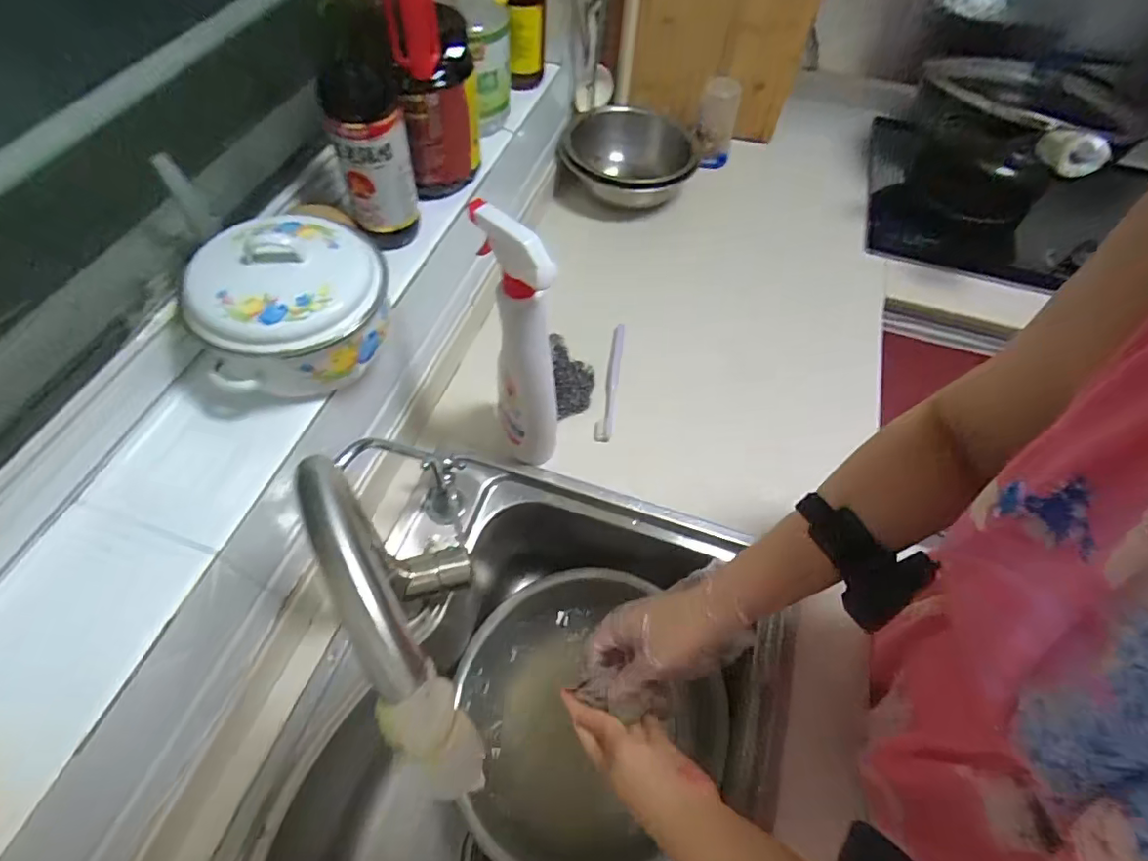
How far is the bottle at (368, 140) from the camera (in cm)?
54.5
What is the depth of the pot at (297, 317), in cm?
46.6
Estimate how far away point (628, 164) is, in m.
0.903
